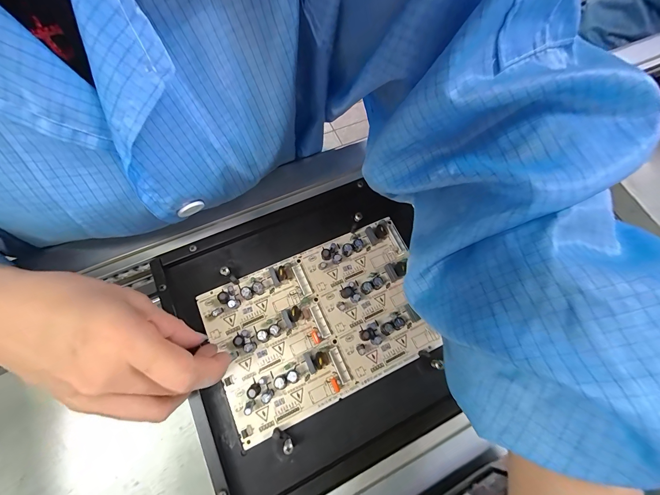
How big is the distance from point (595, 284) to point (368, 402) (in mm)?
196

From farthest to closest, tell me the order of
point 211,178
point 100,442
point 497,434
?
point 100,442, point 211,178, point 497,434

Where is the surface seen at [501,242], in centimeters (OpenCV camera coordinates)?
(8.3, -0.2, 13.7)

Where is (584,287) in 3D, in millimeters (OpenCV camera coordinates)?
(97, 15, 109)

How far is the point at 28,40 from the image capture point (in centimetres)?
12.2

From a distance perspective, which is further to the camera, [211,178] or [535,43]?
[211,178]

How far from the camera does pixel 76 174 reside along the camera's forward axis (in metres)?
0.167

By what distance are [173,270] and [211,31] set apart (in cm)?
19.7

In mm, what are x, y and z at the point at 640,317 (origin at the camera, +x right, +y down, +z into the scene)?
(112, 25, 102)

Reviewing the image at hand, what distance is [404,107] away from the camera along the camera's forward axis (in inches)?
6.01

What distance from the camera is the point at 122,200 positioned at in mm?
185

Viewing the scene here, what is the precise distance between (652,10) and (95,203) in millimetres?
901

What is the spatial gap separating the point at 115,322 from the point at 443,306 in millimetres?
184

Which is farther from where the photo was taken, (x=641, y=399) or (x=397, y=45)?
(x=397, y=45)

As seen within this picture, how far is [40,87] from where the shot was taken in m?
0.131

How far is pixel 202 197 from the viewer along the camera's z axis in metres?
0.212

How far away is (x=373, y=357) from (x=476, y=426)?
0.127 metres

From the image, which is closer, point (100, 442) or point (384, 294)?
point (384, 294)

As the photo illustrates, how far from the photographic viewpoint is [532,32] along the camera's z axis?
0.138 metres

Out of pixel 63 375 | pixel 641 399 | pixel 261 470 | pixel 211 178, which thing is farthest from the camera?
pixel 261 470

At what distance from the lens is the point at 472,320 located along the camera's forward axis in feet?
0.445

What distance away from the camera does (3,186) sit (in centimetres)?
15.9

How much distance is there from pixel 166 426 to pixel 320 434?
20.0 centimetres
